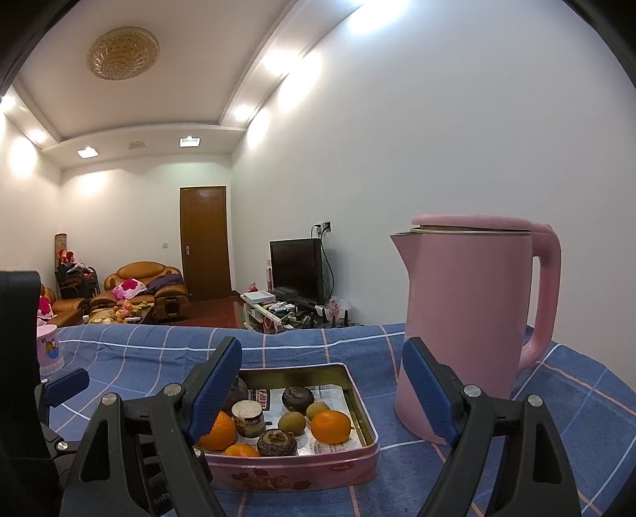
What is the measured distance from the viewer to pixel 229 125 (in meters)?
3.085

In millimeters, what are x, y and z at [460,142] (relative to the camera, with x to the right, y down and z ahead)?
(599, -561, 807)

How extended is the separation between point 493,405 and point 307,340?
0.995 feet

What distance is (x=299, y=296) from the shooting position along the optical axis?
1861 millimetres

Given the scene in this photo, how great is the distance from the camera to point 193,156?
3.757 meters

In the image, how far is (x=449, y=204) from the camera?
3.040 feet

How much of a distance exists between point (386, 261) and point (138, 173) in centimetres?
443.5

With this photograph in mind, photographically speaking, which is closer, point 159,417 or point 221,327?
point 159,417

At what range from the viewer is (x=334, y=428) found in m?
0.198

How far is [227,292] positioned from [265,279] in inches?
72.76

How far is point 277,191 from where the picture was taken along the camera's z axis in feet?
7.904

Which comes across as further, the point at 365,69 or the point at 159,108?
the point at 159,108

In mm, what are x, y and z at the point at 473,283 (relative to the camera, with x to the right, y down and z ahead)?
(112, 7, 154)

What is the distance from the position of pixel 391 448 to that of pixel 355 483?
0.058m

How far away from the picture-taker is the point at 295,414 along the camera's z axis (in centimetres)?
22.4

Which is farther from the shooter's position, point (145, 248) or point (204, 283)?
point (204, 283)

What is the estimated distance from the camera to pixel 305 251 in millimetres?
1705

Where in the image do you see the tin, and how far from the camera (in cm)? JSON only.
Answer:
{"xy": [369, 449], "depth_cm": 14.7}
